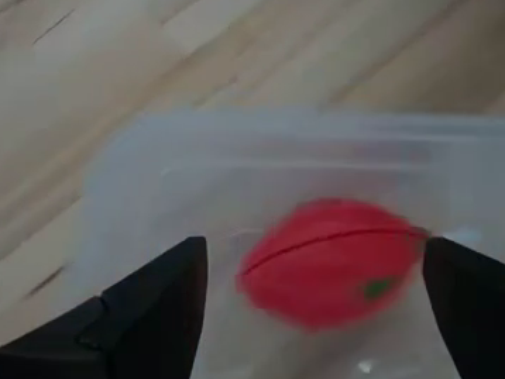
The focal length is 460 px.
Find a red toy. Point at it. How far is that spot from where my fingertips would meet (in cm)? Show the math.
Where the fingertips would meet: at (319, 262), depth ≈ 11.0 cm
Red toy: at (323, 264), depth ≈ 16.3 cm
Forward = object depth − fingertip depth = 16.3 − 11.0 = 5.3 cm
Right of the fingertips ≈ 0.7 cm
Down from the fingertips ≈ 1.0 cm
Distance = √(forward² + right² + down²) = √(5.3² + 0.7² + 1.0²) = 5.4 cm
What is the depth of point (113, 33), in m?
0.25
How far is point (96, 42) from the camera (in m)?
0.24
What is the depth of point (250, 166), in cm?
22.5
